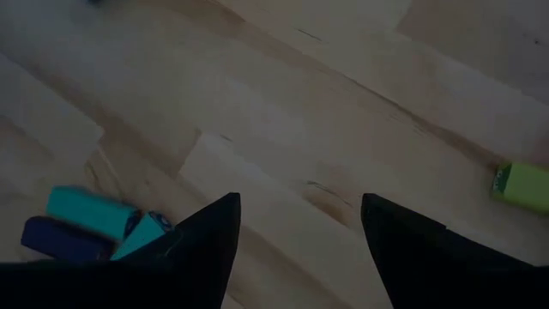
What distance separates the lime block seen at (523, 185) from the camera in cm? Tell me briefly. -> In this image, the depth of the lime block seen at (523, 185) is roughly 16.4 cm.
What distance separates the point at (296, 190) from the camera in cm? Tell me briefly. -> In this image, the depth of the point at (296, 190) is roughly 20.5 cm.
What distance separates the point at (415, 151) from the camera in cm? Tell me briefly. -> In this image, the depth of the point at (415, 151) is roughly 19.2 cm.
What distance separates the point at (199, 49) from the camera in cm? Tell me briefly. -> In this image, the depth of the point at (199, 49) is roughly 22.9 cm.
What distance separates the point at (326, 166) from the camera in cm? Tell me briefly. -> In this image, the depth of the point at (326, 166) is roughly 20.2 cm.
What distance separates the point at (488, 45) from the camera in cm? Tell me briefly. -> In this image, the depth of the point at (488, 45) is roughly 18.8 cm.
